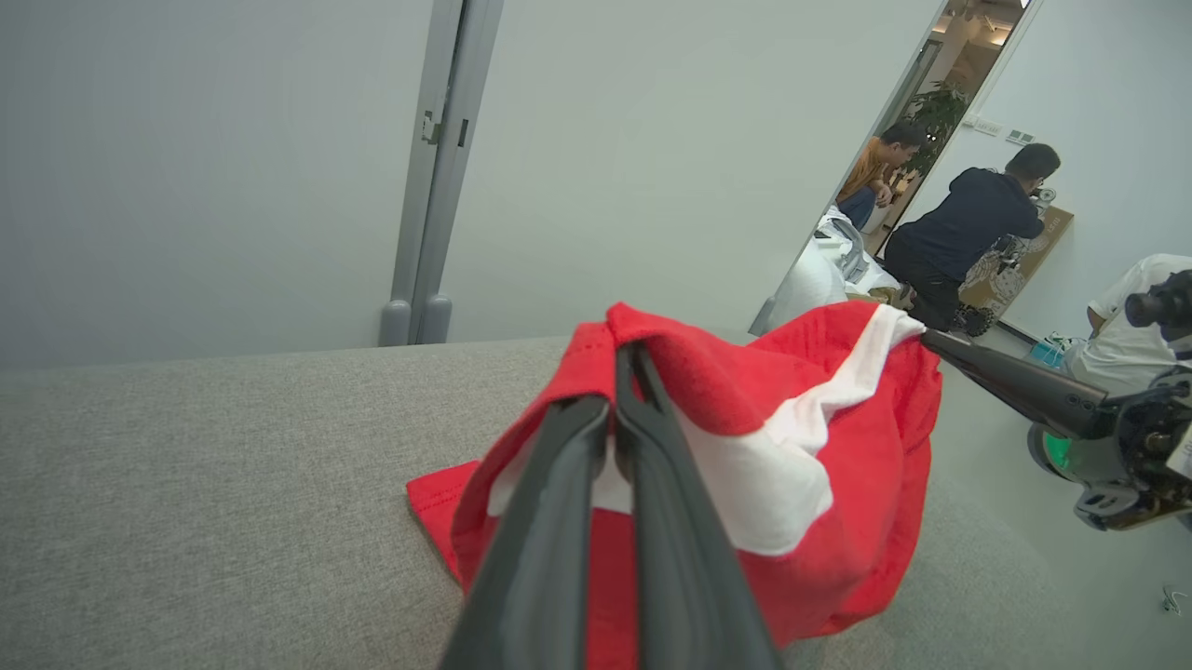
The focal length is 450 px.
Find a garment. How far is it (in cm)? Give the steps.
Pixel: (987, 210)
Edges: (932, 263), (1020, 185)
Size in the image = sqrt((1020 - 932)^2 + (263 - 185)^2) = 118 px
Real size: about 44.4 cm
Depth = focal length * real size / size in the image = 450 * 44.4 / 118 = 169.3 cm
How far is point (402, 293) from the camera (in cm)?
65.4
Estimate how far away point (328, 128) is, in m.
0.472
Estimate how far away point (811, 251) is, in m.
1.160
